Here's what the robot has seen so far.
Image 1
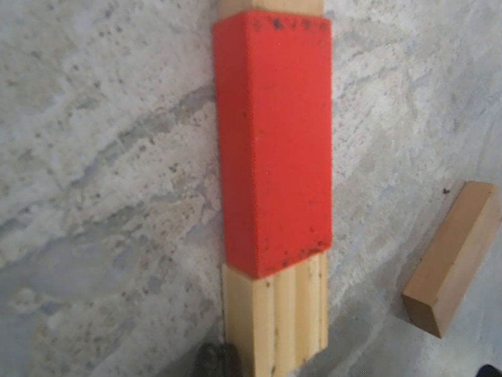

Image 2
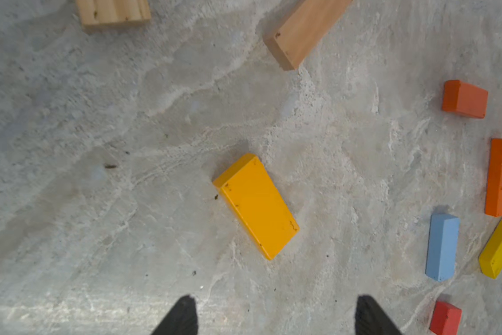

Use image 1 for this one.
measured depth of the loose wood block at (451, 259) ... 15 cm
